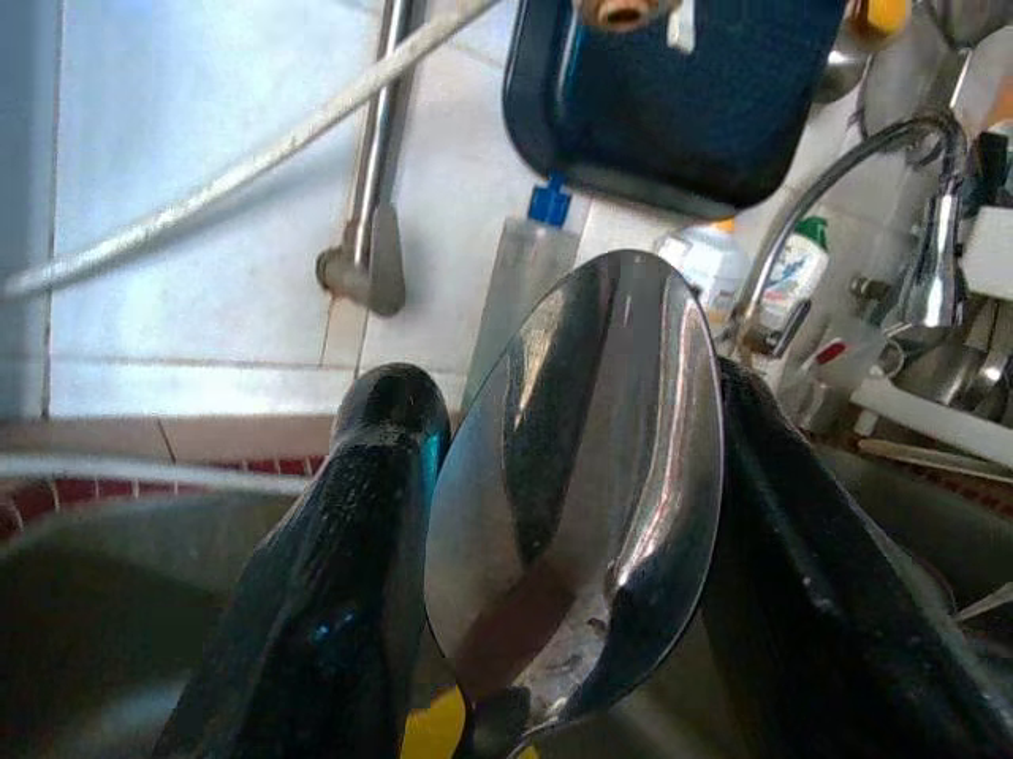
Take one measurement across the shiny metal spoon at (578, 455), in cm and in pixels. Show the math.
True size ≈ 6.5 cm
Edges: (554, 728), (597, 259)
Apparent size = √((597 - 554)² + (728 - 259)²) = 471 px
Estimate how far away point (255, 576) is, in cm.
6.2
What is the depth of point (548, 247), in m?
0.487
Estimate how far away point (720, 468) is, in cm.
7.4
